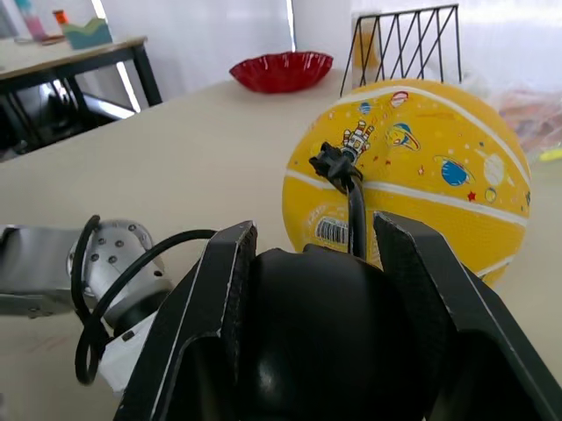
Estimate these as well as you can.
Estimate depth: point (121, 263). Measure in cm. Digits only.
23.1

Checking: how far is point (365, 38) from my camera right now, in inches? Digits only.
25.2

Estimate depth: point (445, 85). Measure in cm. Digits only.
21.2

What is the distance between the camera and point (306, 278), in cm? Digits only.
7.6

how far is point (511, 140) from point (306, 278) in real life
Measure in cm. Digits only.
19.3

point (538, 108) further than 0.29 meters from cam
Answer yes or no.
Yes

